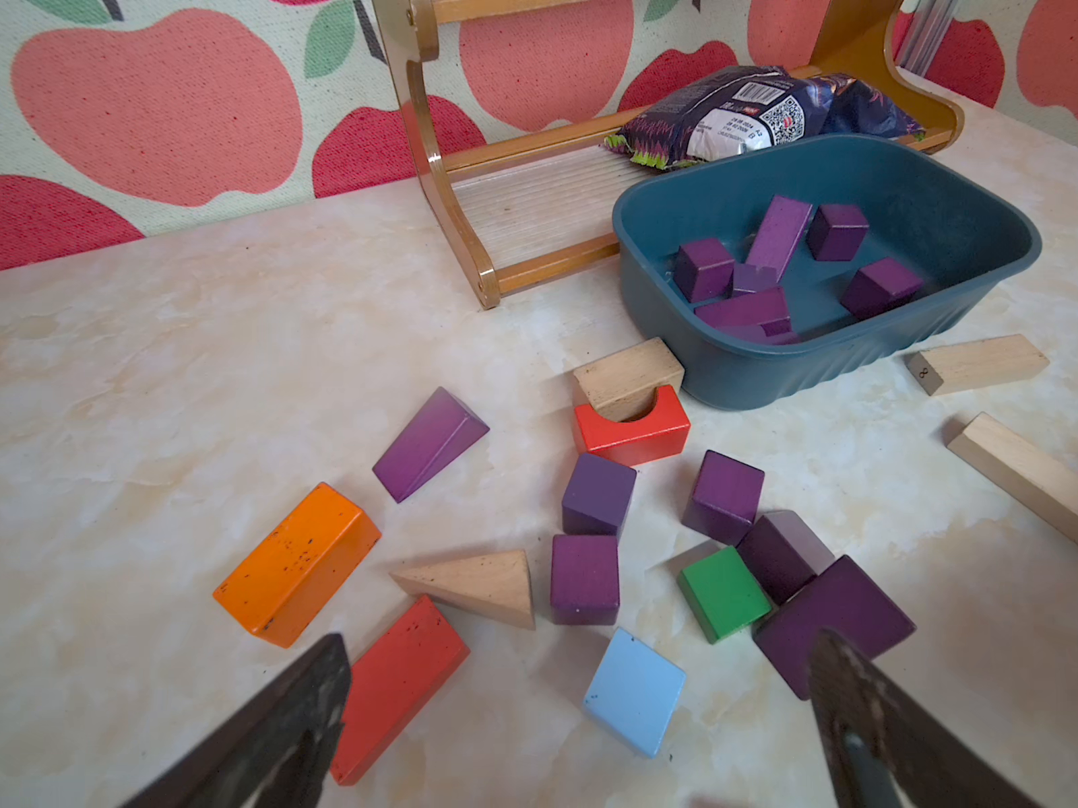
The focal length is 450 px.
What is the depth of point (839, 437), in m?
0.269
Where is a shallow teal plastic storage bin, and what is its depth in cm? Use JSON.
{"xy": [942, 225], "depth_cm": 31.5}
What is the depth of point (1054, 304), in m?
0.331
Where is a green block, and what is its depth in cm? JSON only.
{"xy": [722, 590], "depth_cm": 20.5}
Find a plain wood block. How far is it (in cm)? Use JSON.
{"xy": [1041, 483], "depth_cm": 23.3}
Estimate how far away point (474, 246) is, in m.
0.316
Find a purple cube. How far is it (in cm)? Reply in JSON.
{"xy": [726, 489], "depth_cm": 21.8}
